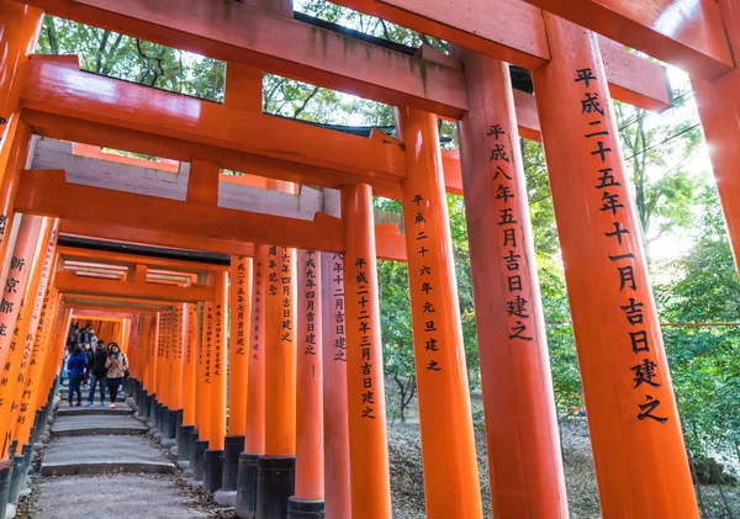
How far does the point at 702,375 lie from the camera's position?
665 centimetres

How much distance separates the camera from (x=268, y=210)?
235 inches

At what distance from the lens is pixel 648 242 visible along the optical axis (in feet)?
33.7

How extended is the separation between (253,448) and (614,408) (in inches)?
212

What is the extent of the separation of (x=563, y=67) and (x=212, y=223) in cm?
289

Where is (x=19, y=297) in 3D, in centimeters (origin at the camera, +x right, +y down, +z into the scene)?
(-307, 33, 446)

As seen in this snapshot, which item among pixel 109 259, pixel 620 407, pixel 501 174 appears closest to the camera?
pixel 620 407

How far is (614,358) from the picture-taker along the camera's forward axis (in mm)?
2219

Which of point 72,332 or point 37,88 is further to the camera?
point 72,332

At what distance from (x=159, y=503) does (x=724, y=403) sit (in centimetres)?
752

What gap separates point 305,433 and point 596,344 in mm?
3893

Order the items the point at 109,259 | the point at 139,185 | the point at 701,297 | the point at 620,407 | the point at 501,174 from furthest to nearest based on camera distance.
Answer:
the point at 109,259, the point at 701,297, the point at 139,185, the point at 501,174, the point at 620,407

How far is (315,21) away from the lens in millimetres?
3812

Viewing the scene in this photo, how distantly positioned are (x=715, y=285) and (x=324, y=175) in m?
5.65

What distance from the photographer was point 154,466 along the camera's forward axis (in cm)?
866

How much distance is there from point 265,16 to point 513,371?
8.82ft

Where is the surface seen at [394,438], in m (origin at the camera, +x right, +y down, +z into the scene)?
(0.51, 3.82, 10.87)

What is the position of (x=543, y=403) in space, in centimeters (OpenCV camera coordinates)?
(100, 83, 293)

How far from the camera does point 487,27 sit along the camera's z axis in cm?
269

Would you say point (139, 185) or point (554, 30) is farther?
point (139, 185)

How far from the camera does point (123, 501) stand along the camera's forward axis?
6.75 m

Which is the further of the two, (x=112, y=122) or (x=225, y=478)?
(x=225, y=478)

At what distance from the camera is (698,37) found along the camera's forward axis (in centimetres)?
242
